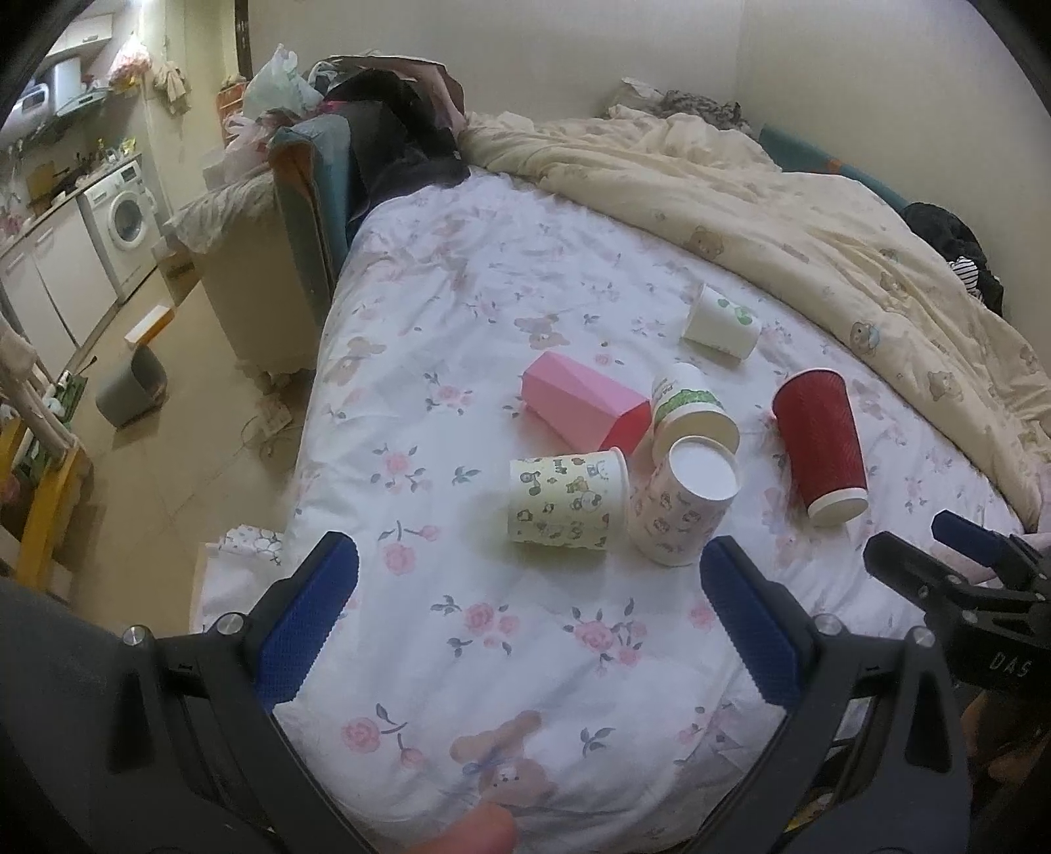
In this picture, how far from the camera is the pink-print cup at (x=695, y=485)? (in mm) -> 226 mm.
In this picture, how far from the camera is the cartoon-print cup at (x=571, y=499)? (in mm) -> 231 mm.
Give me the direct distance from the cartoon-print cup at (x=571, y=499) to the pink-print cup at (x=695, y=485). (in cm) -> 7.6 cm.
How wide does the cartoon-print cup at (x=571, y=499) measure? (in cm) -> 6.8 cm.
